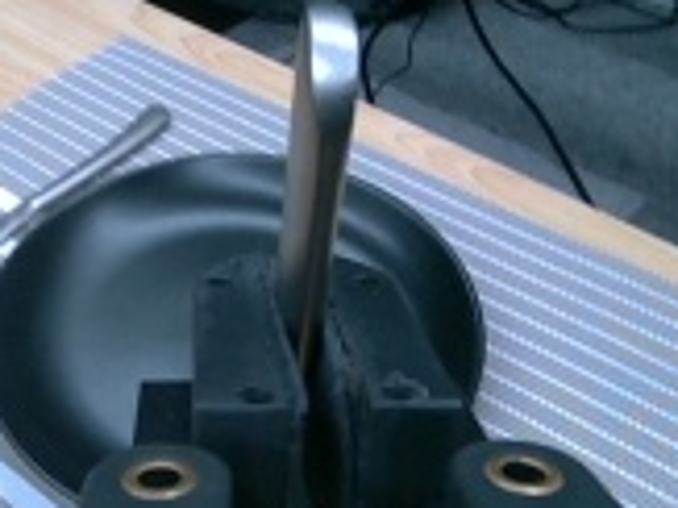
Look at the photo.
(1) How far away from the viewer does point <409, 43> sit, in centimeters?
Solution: Roughly 175.2 cm
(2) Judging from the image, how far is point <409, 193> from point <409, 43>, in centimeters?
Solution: Roughly 132.6 cm
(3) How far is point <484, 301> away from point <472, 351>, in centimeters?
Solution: Roughly 5.9 cm
